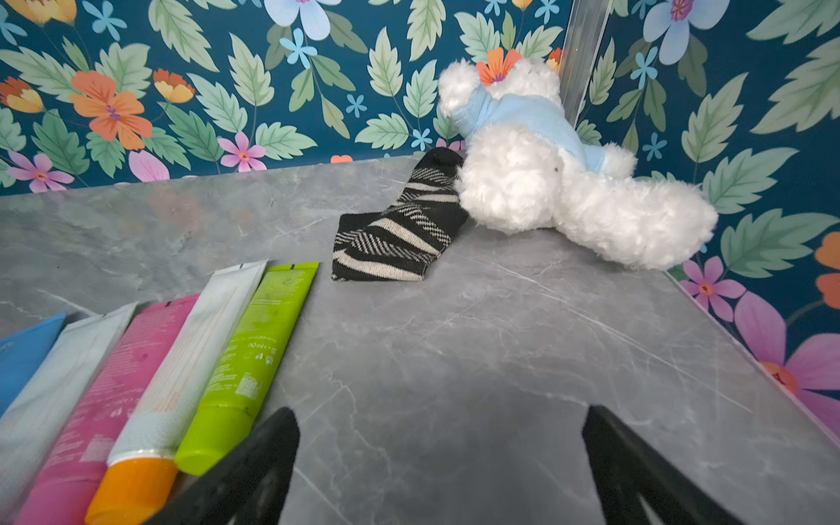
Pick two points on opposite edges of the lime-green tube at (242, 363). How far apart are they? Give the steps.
True size ≈ 3.6 cm
Endpoints: (222, 355), (273, 377)
Apparent size = √((273 - 222)² + (377 - 355)²) = 56 px
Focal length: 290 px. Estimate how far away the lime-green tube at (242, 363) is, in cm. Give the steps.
Distance = focal length × true size / apparent size = 290 × 3.6 / 56 = 18.6 cm
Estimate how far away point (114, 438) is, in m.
0.157
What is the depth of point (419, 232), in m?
0.274
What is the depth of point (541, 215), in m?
0.205
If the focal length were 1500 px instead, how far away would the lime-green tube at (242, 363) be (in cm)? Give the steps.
Distance = focal length × true size / apparent size = 1500 × 3.6 / 56 = 96.4 cm
